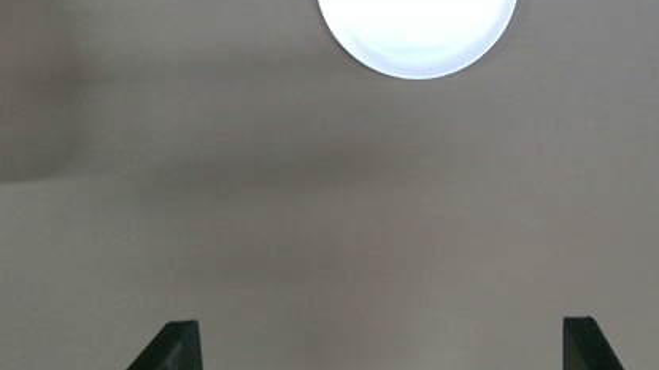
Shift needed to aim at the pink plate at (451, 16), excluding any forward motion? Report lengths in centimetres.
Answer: 4.2 centimetres right and 9.6 centimetres up, then it's aligned.
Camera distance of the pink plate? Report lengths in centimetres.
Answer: Roughly 57.5 centimetres from the viewpoint.
